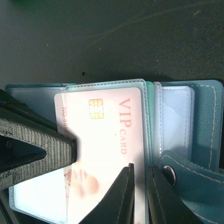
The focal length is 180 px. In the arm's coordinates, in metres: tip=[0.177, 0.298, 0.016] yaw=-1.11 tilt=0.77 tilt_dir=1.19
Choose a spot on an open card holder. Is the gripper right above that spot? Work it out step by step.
Open card holder: at (205, 121)
Going straight down, the gripper lands at: (141, 176)
Offset right in the image: about 0.032 m
Offset up in the image: about 0.028 m
Image right, in the arm's axes = (cos(yaw), sin(yaw)) = (cos(-1.11), sin(-1.11)) = (0.445, -0.896)
Image up, in the arm's axes = (-sin(yaw), cos(yaw)) = (0.896, 0.445)
Move = offset right * image right + offset up * image up = 0.032 * (0.445, -0.896) + 0.028 * (0.896, 0.445) = (0.039, -0.016) m
Target = tip + move = (0.177, 0.298) + (0.039, -0.016) = (0.216, 0.282) m
Length of the move = sqrt(0.039^2 + (-0.016)^2) = 0.042 m
Lined up (within 0.02 m)? 0.042 >= 0.02, so no
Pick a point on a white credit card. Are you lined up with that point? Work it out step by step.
White credit card: at (105, 140)
Going straight down, the gripper lands at: (141, 176)
Offset right in the image: about -0.020 m
Offset up in the image: about 0.018 m
Image right, in the arm's axes = (cos(yaw), sin(yaw)) = (cos(-1.11), sin(-1.11)) = (0.445, -0.896)
Image up, in the arm's axes = (-sin(yaw), cos(yaw)) = (0.896, 0.445)
Move = offset right * image right + offset up * image up = -0.020 * (0.445, -0.896) + 0.018 * (0.896, 0.445) = (0.007, 0.026) m
Target = tip + move = (0.177, 0.298) + (0.007, 0.026) = (0.184, 0.324) m
Length of the move = sqrt(0.007^2 + 0.026^2) = 0.027 m
Lined up (within 0.02 m)? 0.027 >= 0.02, so no
